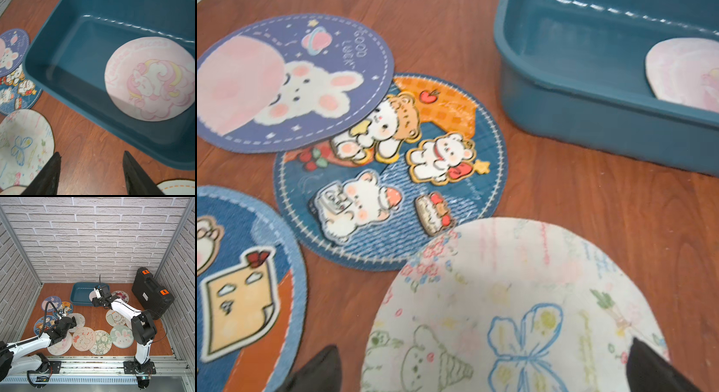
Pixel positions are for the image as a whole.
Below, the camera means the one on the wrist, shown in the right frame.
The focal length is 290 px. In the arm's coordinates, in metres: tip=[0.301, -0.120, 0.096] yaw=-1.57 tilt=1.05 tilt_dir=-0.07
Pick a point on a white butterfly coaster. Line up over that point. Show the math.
White butterfly coaster: pixel (518, 324)
Spot straight below the gripper: (470, 366)
Error right in the picture ~ 0.029 m
Error up in the picture ~ 0.021 m
Picture right, in the arm's axes = (cos(yaw), sin(yaw)) = (cos(-1.57), sin(-1.57)) = (0.001, -1.000)
Picture up, in the arm's axes = (-sin(yaw), cos(yaw)) = (1.000, 0.001)
Move = error right * picture right + error up * picture up = 0.029 * (0.001, -1.000) + 0.021 * (1.000, 0.001) = (0.021, -0.029) m
New position = tip + move = (0.301, -0.120) + (0.021, -0.029) = (0.322, -0.149) m
Length of the move = sqrt(0.021**2 + (-0.029)**2) = 0.036 m
Lined up already (within 0.02 m)? 0.036 >= 0.02, so no
